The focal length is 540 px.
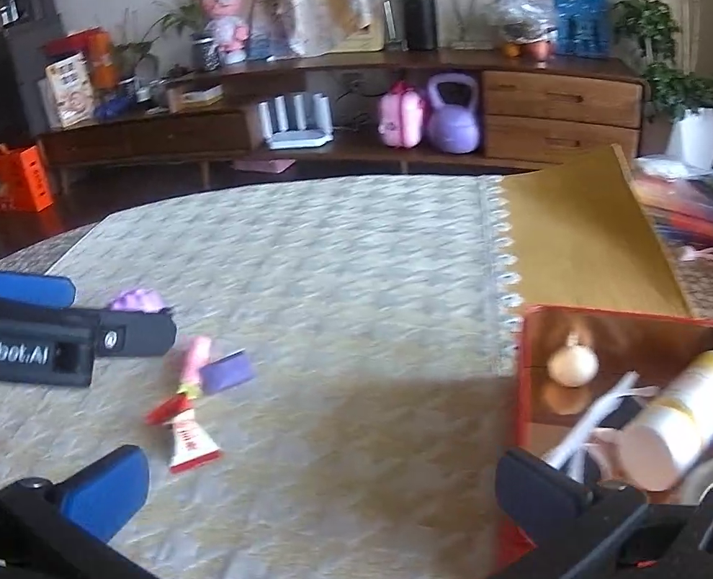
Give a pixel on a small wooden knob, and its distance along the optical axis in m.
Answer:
(572, 366), 0.335 m

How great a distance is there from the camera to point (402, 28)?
1.807 m

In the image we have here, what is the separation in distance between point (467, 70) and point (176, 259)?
136.0cm

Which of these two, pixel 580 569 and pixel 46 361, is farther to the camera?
pixel 46 361

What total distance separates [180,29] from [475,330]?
2.076m

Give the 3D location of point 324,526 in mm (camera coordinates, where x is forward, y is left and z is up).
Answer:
(281, 17, -133)

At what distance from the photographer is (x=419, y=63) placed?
163.9cm

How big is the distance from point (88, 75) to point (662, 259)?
2541mm

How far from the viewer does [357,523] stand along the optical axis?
282mm

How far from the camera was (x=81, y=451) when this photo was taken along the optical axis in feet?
1.108

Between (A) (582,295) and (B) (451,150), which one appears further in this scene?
(B) (451,150)

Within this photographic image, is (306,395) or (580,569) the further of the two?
(306,395)

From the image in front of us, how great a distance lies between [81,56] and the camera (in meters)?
2.106

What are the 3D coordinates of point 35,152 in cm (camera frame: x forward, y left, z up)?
(214.5, 149.1, 67.3)

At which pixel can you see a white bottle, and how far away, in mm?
(678, 419), 254 mm

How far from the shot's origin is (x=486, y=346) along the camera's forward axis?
1.325 ft

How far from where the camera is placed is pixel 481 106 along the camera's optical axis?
5.336 ft

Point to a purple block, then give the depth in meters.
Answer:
(228, 372), 0.385 meters

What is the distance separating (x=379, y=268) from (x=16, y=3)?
104.90 inches

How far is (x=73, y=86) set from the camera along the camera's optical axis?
6.974ft

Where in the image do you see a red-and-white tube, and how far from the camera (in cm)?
[189,441], 32.8 cm
